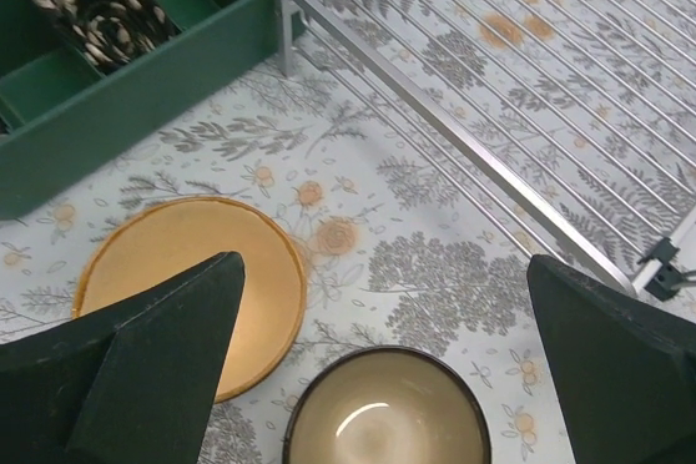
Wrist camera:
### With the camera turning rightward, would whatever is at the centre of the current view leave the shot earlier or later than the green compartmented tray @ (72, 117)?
later

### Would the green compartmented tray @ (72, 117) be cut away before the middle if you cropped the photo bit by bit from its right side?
no

